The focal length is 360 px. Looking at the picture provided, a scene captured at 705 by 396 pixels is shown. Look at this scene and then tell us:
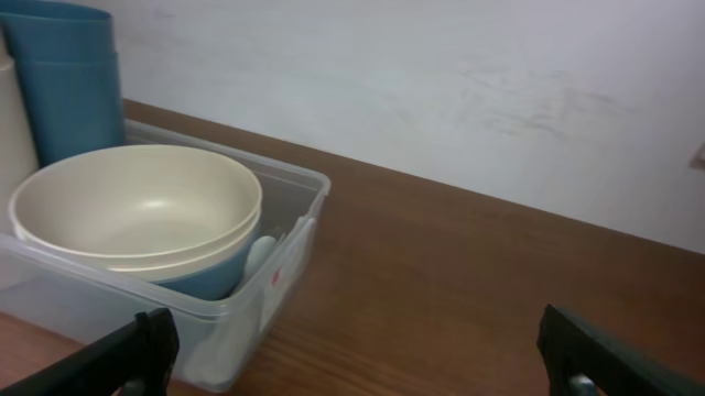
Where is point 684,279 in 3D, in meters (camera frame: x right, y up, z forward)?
(0.464, -0.115, 0.490)

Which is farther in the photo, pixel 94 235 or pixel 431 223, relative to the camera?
pixel 431 223

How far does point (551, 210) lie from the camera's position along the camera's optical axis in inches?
24.01

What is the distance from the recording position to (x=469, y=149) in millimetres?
599

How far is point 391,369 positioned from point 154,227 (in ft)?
0.812

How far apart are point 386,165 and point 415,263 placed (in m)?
0.277

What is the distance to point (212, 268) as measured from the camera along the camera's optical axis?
25.8cm

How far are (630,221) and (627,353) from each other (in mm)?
655

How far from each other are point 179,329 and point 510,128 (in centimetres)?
54.4

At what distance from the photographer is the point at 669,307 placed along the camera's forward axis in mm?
427

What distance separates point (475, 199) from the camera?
1.942ft

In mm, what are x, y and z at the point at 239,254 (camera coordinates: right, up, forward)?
(-87, -46, 282)

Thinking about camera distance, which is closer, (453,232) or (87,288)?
(87,288)

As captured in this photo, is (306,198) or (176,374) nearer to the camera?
(176,374)

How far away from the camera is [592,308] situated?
39.6cm

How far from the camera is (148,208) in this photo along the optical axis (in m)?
0.342

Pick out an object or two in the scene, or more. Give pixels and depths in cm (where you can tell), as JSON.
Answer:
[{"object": "pale wall", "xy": [440, 77], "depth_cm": 56.3}, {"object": "container", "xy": [290, 270]}, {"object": "blue cup", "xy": [66, 89], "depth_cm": 27.9}, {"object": "cream bowl", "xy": [132, 209], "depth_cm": 33.4}]

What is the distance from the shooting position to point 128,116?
2.100 ft
